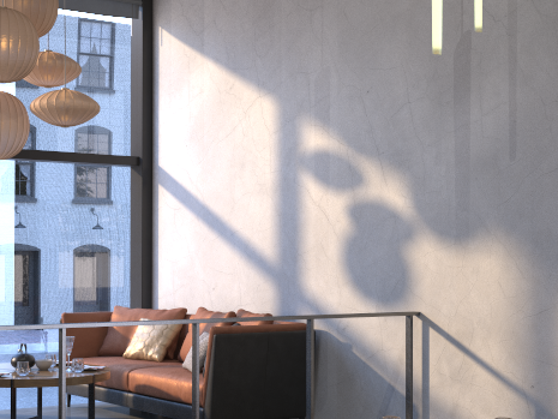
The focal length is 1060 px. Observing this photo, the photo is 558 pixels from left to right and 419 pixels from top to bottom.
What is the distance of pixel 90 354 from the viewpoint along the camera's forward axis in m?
8.35

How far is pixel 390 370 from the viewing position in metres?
6.63

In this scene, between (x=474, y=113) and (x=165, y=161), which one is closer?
(x=474, y=113)

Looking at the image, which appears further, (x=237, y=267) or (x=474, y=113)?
(x=237, y=267)

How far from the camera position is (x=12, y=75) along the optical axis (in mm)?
6691

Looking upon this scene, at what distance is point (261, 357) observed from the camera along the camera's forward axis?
22.5ft

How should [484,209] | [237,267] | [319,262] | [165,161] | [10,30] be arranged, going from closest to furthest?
[484,209] < [10,30] < [319,262] < [237,267] < [165,161]

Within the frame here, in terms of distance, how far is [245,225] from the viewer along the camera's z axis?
25.9 feet

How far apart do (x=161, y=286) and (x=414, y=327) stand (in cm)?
295

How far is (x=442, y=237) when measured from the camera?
6.32m

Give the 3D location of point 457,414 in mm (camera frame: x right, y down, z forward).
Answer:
(1029, 1186, 6179)

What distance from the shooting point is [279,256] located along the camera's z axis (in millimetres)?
7559

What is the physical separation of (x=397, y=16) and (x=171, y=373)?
2761 millimetres

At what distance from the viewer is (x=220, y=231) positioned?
8.15 metres

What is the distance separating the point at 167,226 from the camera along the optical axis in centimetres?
876

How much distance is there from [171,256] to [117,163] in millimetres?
904

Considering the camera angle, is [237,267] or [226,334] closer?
[226,334]

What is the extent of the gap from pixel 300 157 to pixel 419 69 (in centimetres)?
122

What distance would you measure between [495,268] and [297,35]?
7.83 ft

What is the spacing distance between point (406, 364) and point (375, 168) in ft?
4.13

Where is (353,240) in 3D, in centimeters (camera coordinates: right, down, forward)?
(48, 20, 694)

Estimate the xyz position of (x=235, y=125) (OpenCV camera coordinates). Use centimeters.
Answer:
(-33, -63, 803)

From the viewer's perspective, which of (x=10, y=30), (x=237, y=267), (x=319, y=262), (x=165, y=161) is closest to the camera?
(x=10, y=30)
